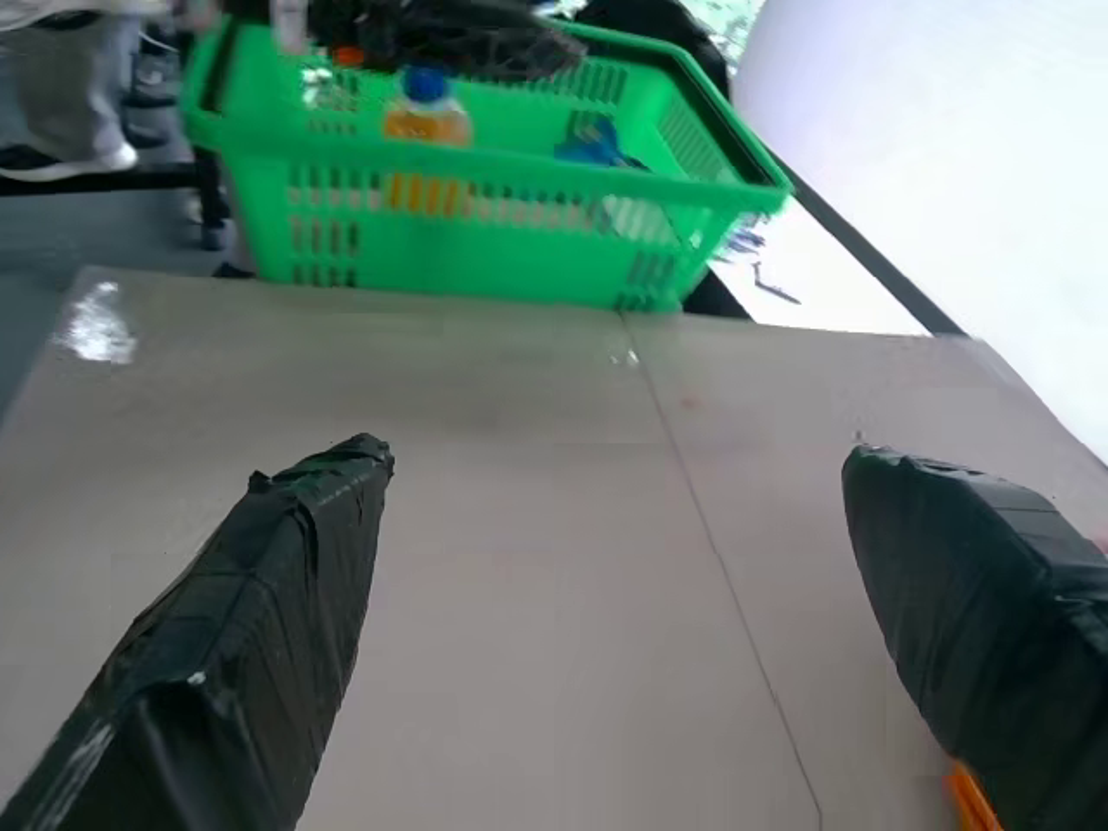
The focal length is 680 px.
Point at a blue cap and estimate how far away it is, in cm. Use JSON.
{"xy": [425, 85], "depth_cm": 45.3}
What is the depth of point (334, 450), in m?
0.09
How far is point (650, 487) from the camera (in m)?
0.42
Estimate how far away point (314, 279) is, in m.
0.50
